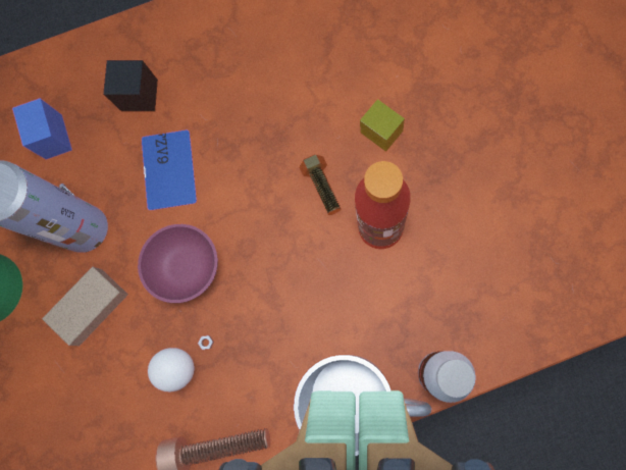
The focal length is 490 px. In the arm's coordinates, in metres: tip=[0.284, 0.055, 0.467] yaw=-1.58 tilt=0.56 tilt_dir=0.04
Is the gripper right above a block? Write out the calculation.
Block: at (381, 124)
Spot straight below the gripper: (370, 368)
Offset right in the picture ~ 0.012 m
Offset up in the picture ~ 0.251 m
Picture right, in the arm's axes = (cos(yaw), sin(yaw)) = (cos(-1.58), sin(-1.58)) = (-0.009, -1.000)
Picture up, in the arm's axes = (-sin(yaw), cos(yaw)) = (1.000, -0.009)
Move = offset right * picture right + offset up * picture up = 0.012 * (-0.009, -1.000) + 0.251 * (1.000, -0.009) = (0.251, -0.014) m
New position = tip + move = (0.284, 0.055) + (0.251, -0.014) = (0.535, 0.041) m
Length of the move = sqrt(0.251**2 + (-0.014)**2) = 0.251 m
Lined up (within 0.02 m)? 0.251 >= 0.02, so no
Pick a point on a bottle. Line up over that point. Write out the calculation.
Bottle: at (447, 375)
Spot straight below the gripper: (370, 368)
Offset right in the picture ~ 0.063 m
Offset up in the picture ~ -0.002 m
Picture right, in the arm's axes = (cos(yaw), sin(yaw)) = (cos(-1.58), sin(-1.58)) = (-0.009, -1.000)
Picture up, in the arm's axes = (-sin(yaw), cos(yaw)) = (1.000, -0.009)
Move = offset right * picture right + offset up * picture up = 0.063 * (-0.009, -1.000) + (-0.002) * (1.000, -0.009) = (-0.003, -0.063) m
New position = tip + move = (0.284, 0.055) + (-0.003, -0.063) = (0.281, -0.008) m
Length of the move = sqrt((-0.003)**2 + (-0.063)**2) = 0.063 m
Lined up before the move (within 0.02 m)? 0.063 >= 0.02, so no
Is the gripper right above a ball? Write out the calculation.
Ball: at (170, 369)
Spot straight below the gripper: (370, 368)
Offset right in the picture ~ -0.190 m
Offset up in the picture ~ 0.000 m
Picture right, in the arm's axes = (cos(yaw), sin(yaw)) = (cos(-1.58), sin(-1.58)) = (-0.009, -1.000)
Picture up, in the arm's axes = (-sin(yaw), cos(yaw)) = (1.000, -0.009)
Move = offset right * picture right + offset up * picture up = -0.190 * (-0.009, -1.000) + 0.000 * (1.000, -0.009) = (0.002, 0.190) m
New position = tip + move = (0.284, 0.055) + (0.002, 0.190) = (0.286, 0.245) m
Length of the move = sqrt(0.002**2 + 0.190**2) = 0.190 m
Lined up (within 0.02 m)? 0.190 >= 0.02, so no
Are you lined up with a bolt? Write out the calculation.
Bolt: at (186, 454)
Spot straight below the gripper: (370, 368)
Offset right in the picture ~ -0.176 m
Offset up in the picture ~ -0.080 m
Picture right, in the arm's axes = (cos(yaw), sin(yaw)) = (cos(-1.58), sin(-1.58)) = (-0.009, -1.000)
Picture up, in the arm's axes = (-sin(yaw), cos(yaw)) = (1.000, -0.009)
Move = offset right * picture right + offset up * picture up = -0.176 * (-0.009, -1.000) + (-0.080) * (1.000, -0.009) = (-0.078, 0.177) m
New position = tip + move = (0.284, 0.055) + (-0.078, 0.177) = (0.206, 0.232) m
Length of the move = sqrt((-0.078)**2 + 0.177**2) = 0.193 m
Lined up (within 0.02 m)? 0.193 >= 0.02, so no
